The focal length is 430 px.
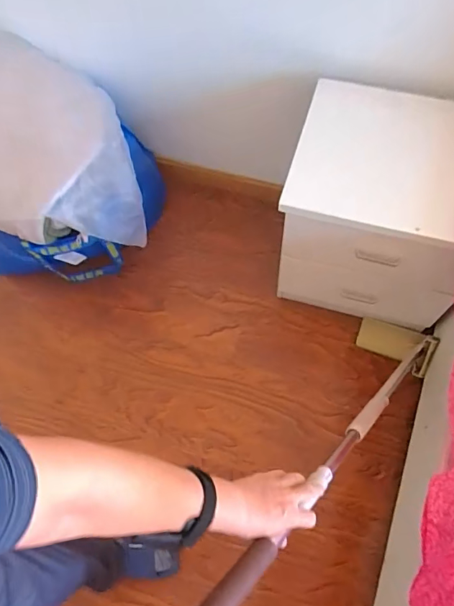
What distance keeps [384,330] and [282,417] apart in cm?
39.2

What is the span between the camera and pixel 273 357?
4.186ft

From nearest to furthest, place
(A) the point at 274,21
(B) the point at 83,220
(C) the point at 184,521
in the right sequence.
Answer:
(C) the point at 184,521, (A) the point at 274,21, (B) the point at 83,220

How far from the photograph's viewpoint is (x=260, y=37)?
104.0 cm

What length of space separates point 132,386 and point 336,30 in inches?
38.83

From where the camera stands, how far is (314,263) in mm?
1103

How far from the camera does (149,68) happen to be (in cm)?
118.7

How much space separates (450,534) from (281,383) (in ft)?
2.055

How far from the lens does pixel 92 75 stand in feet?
4.239

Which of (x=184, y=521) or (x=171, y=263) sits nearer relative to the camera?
(x=184, y=521)

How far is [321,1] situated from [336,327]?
76.8 cm

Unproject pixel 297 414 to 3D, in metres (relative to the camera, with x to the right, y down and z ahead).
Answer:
(0.202, 0.327, 1.199)

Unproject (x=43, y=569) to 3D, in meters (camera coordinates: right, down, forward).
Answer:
(-0.264, 0.385, 0.573)

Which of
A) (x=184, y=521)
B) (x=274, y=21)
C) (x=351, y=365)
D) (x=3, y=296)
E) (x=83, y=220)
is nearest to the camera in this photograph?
(x=184, y=521)

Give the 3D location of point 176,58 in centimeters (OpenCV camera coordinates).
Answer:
(-11.7, -55.7, 110.6)

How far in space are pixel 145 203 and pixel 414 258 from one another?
81.7cm

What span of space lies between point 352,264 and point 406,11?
517 millimetres

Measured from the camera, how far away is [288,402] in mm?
1214

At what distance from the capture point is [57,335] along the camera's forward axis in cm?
135.5

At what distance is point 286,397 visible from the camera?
1.220 metres

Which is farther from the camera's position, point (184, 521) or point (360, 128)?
point (360, 128)

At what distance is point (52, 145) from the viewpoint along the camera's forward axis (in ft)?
3.639

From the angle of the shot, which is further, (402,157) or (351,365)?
(351,365)
